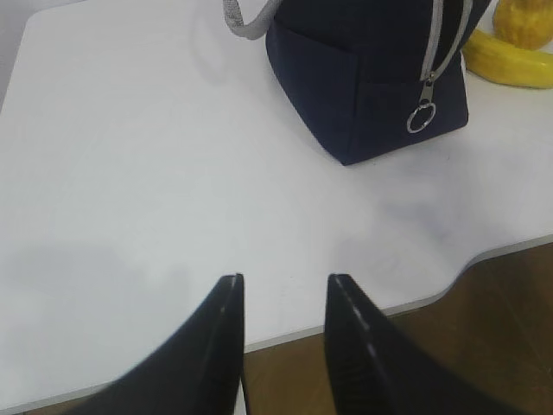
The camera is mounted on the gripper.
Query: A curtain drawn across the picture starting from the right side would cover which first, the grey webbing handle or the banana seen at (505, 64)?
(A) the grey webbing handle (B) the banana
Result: (B)
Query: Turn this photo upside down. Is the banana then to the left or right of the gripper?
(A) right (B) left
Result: (B)
